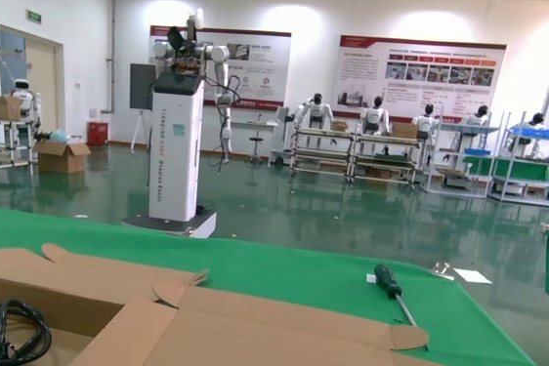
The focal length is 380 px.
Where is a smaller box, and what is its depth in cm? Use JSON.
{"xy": [59, 157], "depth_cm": 509.6}
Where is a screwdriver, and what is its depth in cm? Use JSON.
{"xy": [385, 278], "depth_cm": 65.3}
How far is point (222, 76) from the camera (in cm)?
264.7
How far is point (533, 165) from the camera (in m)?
4.853
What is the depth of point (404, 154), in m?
5.905
